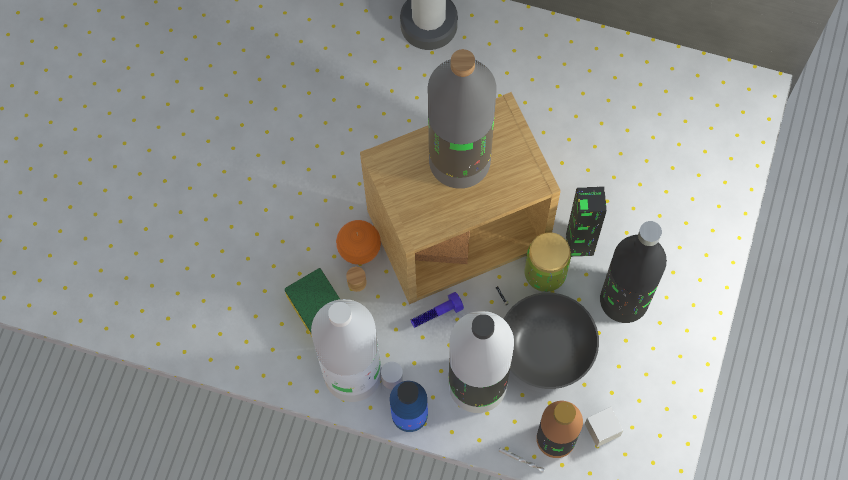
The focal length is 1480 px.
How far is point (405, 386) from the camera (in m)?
2.086
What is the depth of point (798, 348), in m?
2.881
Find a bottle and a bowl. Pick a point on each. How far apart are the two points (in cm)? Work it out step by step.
Bottle: at (409, 406), depth ≈ 209.7 cm
Bowl: at (551, 340), depth ≈ 224.5 cm
Gap in the image plane ≈ 23.0 cm
Depth gap = 224.5 - 209.7 = 14.8 cm
Straight-line distance = √(gap in the image plane² + depth gap²) = √(23.0² + 14.8²) = 27.4 cm
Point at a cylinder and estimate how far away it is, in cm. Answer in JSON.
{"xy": [391, 374], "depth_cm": 219.2}
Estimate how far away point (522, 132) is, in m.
2.114
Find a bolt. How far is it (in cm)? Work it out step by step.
Position in the image: (439, 310)
Edges: (412, 324), (460, 299)
Apparent size = √((460 - 412)² + (324 - 299)²) = 54 px
Physical size ≈ 8.2 cm
Depth = focal length × physical size / apparent size = 1480 × 8.2 / 54 = 224.7 cm
